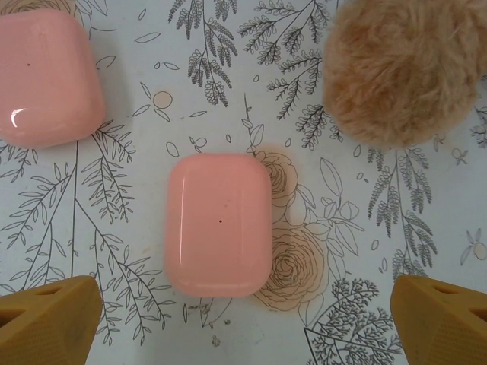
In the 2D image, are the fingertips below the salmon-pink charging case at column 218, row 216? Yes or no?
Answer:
yes
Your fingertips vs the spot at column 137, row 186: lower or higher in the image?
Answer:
lower
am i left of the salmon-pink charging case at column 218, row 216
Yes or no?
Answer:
no
